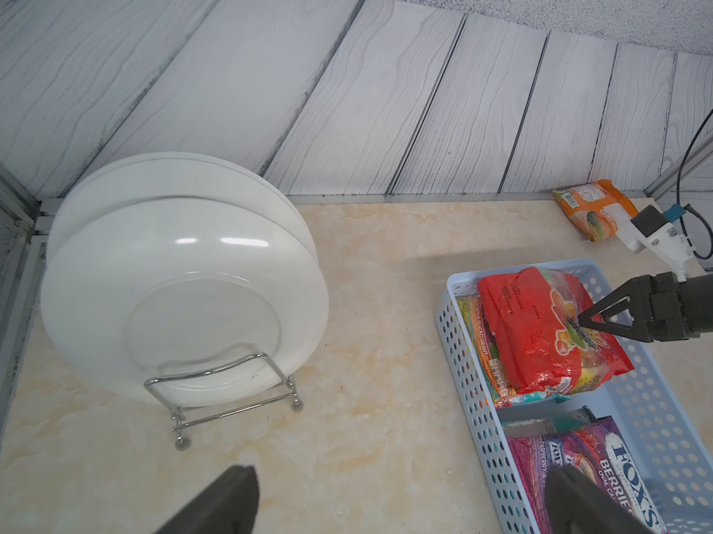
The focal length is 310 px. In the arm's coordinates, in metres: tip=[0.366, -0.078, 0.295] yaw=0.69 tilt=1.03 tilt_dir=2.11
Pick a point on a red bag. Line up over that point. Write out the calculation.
Red bag: at (539, 329)
Spot straight below the gripper: (332, 491)
Error right in the image: about 0.202 m
Error up in the image: about 0.142 m
Image right, in the arm's axes = (cos(yaw), sin(yaw)) = (cos(0.69), sin(0.69)) = (0.771, 0.637)
Image up, in the arm's axes = (-sin(yaw), cos(yaw)) = (-0.637, 0.771)
Move = error right * image right + error up * image up = 0.202 * (0.771, 0.637) + 0.142 * (-0.637, 0.771) = (0.065, 0.238) m
Target = tip + move = (0.366, -0.078) + (0.065, 0.238) = (0.431, 0.160) m
Length of the move = sqrt(0.065^2 + 0.238^2) = 0.247 m
Lined up already (within 0.02 m)? 0.247 >= 0.02, so no
